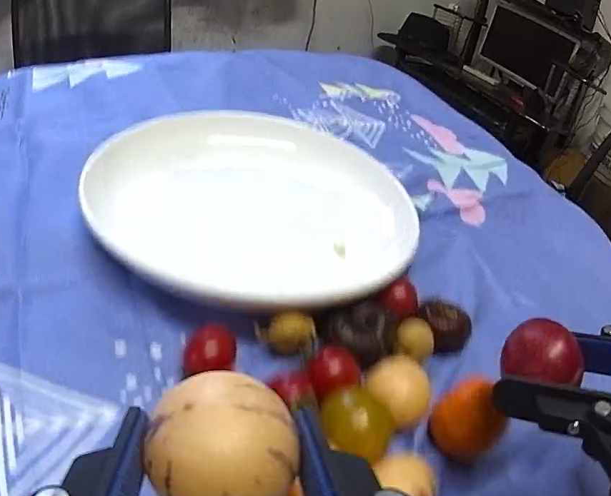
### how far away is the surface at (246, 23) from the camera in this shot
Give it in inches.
55.1

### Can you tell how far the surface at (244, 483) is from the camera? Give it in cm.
8.7

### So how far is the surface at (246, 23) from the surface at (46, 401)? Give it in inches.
59.0

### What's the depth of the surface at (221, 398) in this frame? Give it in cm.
9.8

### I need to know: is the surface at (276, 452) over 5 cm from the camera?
Yes.

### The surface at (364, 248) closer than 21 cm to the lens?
No.

